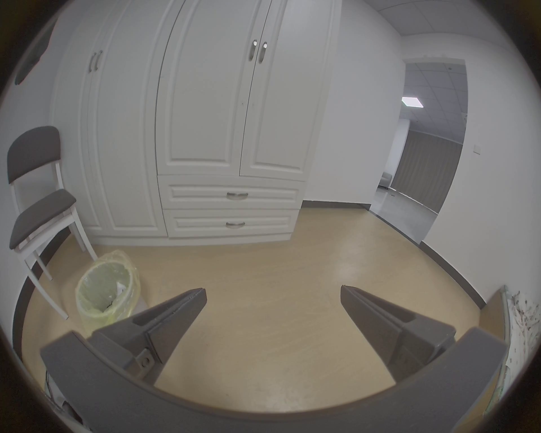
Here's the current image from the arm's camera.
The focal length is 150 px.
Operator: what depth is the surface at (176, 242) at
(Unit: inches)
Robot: The camera is 30.6 in from the surface at (176, 242).
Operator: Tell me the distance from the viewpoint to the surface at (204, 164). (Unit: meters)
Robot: 0.615 m, roughly.
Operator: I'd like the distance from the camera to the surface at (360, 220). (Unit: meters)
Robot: Roughly 1.602 m from the viewpoint.
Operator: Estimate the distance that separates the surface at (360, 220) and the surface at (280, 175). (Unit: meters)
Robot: Estimated: 1.363 m.
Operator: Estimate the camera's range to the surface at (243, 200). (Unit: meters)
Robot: About 0.767 m.
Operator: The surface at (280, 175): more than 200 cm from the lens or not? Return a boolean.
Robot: False
